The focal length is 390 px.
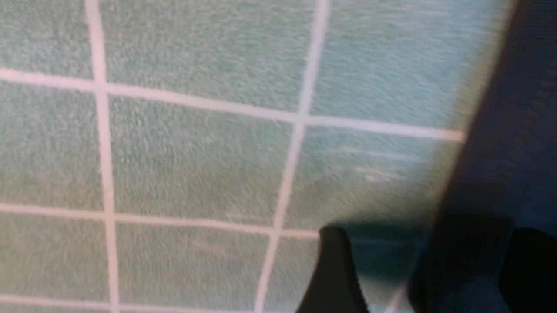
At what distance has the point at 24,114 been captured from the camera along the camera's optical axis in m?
0.094

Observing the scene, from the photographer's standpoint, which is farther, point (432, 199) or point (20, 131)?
point (432, 199)

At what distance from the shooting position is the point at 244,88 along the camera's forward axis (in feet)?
0.307

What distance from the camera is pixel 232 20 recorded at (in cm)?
8.5

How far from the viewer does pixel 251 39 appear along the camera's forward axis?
8.7 centimetres

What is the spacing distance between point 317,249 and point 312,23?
0.069 meters

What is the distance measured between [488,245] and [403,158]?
0.041 metres

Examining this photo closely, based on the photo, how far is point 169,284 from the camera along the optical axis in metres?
0.128

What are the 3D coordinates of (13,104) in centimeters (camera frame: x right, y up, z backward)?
(-6.2, 1.3, -9.2)

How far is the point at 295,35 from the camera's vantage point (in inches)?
3.45

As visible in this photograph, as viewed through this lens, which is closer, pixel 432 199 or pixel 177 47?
pixel 177 47

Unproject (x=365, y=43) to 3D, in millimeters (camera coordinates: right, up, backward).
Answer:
(19, 27, -90)

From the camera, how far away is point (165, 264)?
0.404 ft

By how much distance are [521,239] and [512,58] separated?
50 mm

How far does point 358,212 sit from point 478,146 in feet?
0.121

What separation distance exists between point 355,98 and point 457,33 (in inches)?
1.05

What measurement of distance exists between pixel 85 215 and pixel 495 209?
11.7 cm

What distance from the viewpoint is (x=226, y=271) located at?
12.7 centimetres

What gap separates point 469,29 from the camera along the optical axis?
9.0 centimetres

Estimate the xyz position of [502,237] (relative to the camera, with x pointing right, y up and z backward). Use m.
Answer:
(0.064, -0.022, -0.113)

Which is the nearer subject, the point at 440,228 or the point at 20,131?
the point at 20,131
